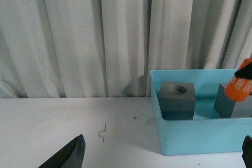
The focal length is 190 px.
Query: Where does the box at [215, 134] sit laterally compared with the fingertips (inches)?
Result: Right 5.5 inches.
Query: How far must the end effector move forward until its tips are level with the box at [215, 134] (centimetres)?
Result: 22.4 centimetres.
